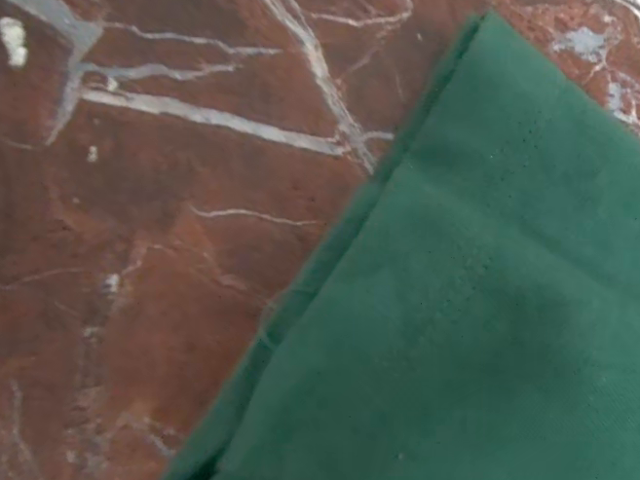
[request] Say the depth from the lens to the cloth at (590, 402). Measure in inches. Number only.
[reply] 5.6
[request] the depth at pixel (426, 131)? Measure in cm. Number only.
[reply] 14.3
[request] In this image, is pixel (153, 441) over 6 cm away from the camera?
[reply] Yes.
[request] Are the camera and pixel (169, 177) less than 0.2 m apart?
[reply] Yes.
